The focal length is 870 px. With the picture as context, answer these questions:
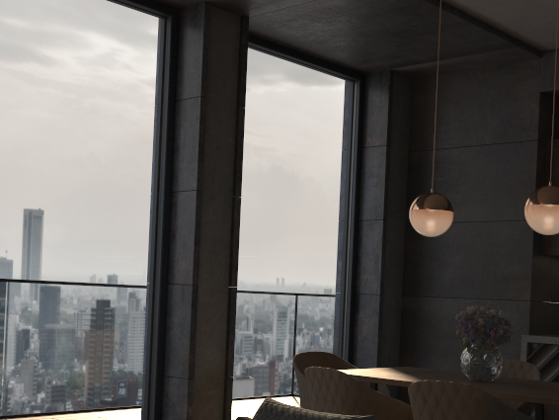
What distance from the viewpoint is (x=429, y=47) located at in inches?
253

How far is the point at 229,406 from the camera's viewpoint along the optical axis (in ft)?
18.9

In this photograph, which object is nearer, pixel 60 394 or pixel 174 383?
pixel 60 394

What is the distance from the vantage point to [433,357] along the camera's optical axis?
6.88 meters

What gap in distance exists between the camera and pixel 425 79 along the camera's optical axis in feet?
23.8

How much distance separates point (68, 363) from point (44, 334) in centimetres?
24

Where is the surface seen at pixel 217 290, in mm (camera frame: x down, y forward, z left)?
(528, 5759, 405)

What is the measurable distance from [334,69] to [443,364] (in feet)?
8.15

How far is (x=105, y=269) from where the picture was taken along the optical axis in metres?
5.48

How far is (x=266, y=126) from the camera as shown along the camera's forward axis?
21.3 feet

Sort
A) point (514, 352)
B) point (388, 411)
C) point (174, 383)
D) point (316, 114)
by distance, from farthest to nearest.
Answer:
point (316, 114) → point (514, 352) → point (174, 383) → point (388, 411)

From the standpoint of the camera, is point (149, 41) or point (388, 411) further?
point (149, 41)

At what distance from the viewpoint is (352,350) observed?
7.04 m

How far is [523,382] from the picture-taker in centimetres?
432

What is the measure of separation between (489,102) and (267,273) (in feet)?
7.14

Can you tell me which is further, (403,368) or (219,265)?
(219,265)

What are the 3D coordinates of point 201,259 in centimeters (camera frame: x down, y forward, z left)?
(32, 568, 50)

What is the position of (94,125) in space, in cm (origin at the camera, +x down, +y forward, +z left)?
(-51, 548, 112)

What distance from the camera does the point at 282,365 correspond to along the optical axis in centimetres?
653

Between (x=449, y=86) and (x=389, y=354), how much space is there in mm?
2215

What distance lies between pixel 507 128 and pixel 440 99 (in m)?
0.69

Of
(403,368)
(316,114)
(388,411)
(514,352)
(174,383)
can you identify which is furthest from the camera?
(316,114)

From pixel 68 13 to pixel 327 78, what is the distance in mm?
2279
